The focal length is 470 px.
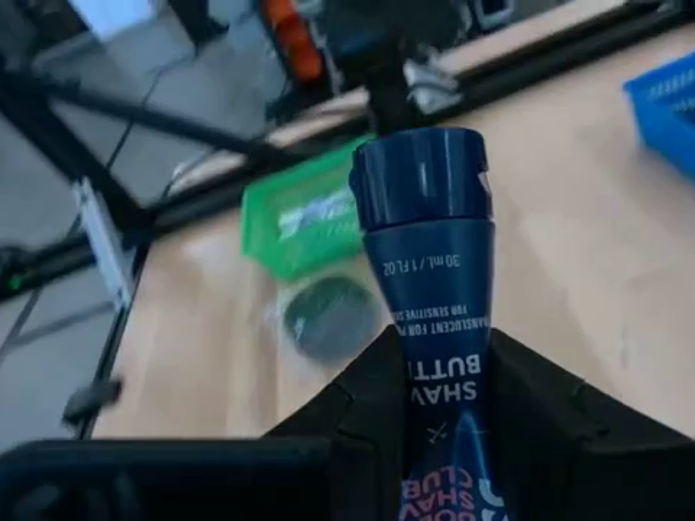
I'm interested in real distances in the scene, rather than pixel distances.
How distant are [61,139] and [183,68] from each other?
12.417 feet

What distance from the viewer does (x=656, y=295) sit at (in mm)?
305

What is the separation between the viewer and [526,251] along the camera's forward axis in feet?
1.24

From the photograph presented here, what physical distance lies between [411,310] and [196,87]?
148.77 inches

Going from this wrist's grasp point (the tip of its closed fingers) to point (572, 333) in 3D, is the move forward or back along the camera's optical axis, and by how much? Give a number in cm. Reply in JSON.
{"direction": "forward", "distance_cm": 20.6}

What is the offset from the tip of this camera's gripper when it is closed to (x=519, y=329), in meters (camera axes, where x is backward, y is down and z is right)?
(-0.225, 0.031, 0.104)

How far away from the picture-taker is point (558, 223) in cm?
38.5

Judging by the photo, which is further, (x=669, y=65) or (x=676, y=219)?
(x=669, y=65)

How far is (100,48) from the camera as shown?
4.18 metres

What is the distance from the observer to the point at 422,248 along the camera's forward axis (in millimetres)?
85

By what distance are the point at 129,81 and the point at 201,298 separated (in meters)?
3.81

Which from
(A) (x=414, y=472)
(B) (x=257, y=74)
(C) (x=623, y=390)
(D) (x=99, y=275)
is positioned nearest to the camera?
(A) (x=414, y=472)

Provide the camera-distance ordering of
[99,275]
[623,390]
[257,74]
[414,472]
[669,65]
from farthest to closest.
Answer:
1. [257,74]
2. [99,275]
3. [669,65]
4. [623,390]
5. [414,472]

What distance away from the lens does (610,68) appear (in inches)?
20.08

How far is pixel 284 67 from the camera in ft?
8.65

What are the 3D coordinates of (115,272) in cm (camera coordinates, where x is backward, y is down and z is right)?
(-56.8, 1.5, -26.6)

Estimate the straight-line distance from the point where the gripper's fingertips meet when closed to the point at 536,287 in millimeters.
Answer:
274

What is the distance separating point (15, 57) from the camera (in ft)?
1.62

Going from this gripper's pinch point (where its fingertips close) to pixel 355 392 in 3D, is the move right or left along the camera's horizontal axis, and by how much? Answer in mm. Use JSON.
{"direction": "left", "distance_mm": 20}

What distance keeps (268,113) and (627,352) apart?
8.727ft

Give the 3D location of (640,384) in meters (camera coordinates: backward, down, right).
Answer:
(-0.271, 0.077, 0.181)

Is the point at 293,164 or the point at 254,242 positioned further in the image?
the point at 293,164

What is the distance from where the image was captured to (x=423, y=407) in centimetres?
8.6

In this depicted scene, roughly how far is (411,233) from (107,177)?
587 mm

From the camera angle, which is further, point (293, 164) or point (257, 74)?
point (257, 74)

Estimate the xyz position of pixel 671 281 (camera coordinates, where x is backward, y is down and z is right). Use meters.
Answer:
(-0.308, 0.015, 0.228)

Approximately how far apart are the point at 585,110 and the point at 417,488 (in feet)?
1.65
